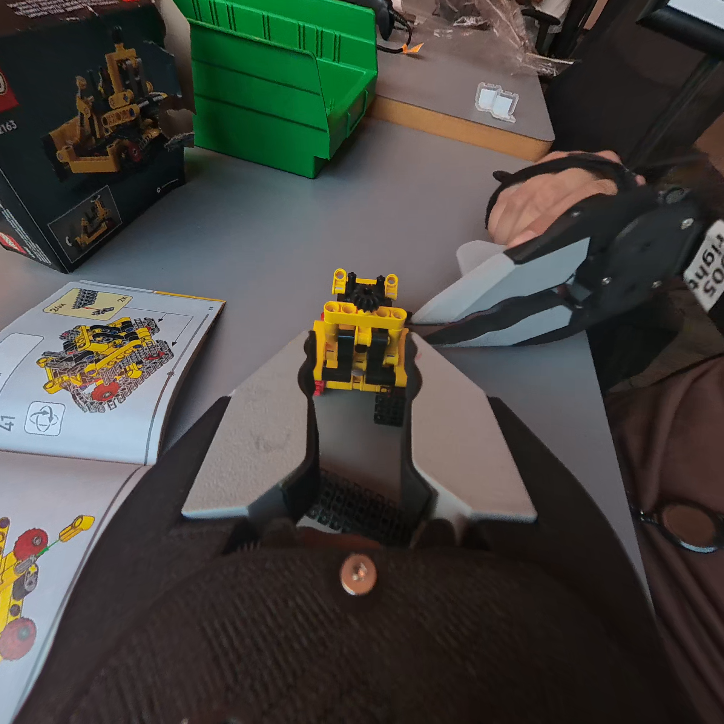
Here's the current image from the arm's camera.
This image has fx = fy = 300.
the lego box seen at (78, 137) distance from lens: 18.6 centimetres
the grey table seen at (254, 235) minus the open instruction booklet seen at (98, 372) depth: 10.4 centimetres
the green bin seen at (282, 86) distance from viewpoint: 26.1 centimetres
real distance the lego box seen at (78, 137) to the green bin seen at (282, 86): 16.3 centimetres
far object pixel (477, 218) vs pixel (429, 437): pixel (477, 218)
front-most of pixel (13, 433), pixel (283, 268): pixel (13, 433)
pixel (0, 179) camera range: 15.8 centimetres
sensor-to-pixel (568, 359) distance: 24.1 centimetres
